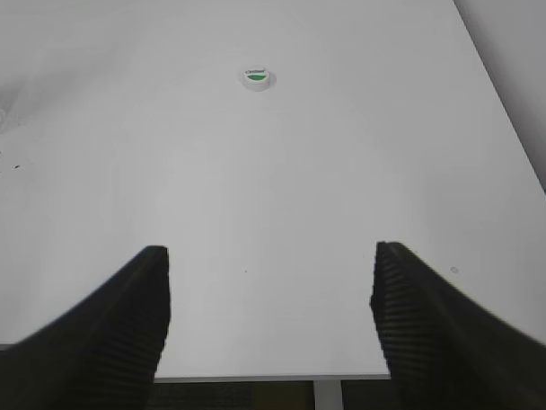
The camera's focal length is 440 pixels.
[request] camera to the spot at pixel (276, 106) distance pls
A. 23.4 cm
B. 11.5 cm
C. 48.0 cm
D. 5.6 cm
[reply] C.
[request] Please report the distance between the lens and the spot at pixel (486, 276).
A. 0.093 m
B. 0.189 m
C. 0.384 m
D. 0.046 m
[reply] C.
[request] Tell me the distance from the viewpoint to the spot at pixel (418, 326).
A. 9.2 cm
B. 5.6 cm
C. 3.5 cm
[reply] A.
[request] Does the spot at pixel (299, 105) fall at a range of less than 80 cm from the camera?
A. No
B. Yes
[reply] B.
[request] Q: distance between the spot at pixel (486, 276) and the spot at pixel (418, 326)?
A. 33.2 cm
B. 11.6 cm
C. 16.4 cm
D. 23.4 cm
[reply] A.
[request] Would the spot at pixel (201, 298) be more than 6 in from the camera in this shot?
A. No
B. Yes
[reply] B.
